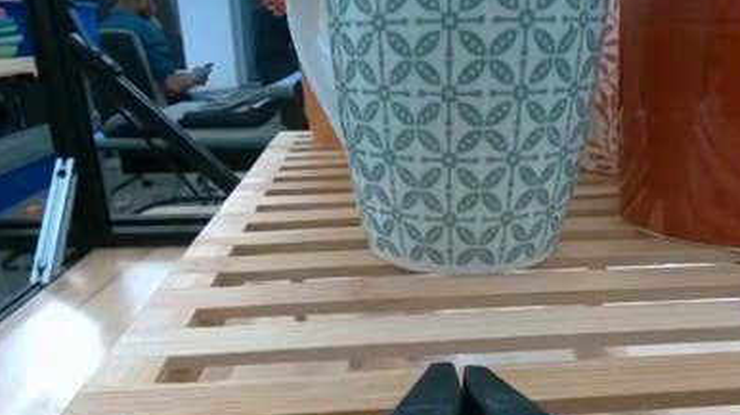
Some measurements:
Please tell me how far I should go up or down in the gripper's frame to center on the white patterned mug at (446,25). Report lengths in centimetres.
The gripper should go 6.2 cm up.
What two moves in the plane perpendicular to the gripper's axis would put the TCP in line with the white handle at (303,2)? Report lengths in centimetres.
It's 4.3 cm left and 7.1 cm up in the gripper's frame.
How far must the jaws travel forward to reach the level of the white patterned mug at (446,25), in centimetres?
Around 6.9 cm to go.
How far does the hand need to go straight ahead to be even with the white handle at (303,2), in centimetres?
That'd be 12.2 cm.
